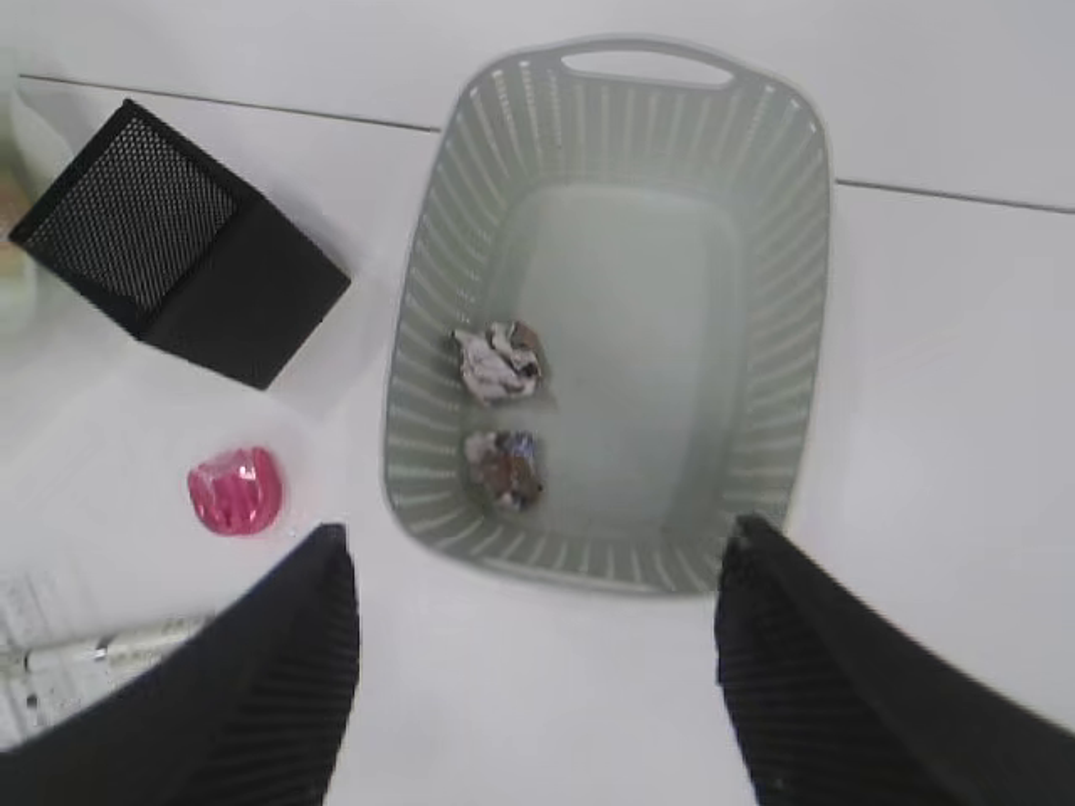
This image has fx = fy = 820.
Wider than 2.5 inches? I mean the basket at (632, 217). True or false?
true
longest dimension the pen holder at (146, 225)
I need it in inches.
5.0 inches
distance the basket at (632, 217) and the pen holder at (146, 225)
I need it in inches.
8.5 inches
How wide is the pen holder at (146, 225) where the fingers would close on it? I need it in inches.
2.7 inches
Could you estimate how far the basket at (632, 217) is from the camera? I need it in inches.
16.0 inches
